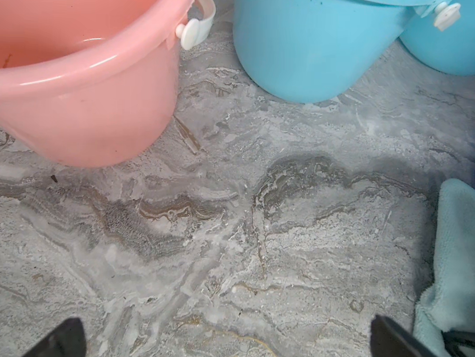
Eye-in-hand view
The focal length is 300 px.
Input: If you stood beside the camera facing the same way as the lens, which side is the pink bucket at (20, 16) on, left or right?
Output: left
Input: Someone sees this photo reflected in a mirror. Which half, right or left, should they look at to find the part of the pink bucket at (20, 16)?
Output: right
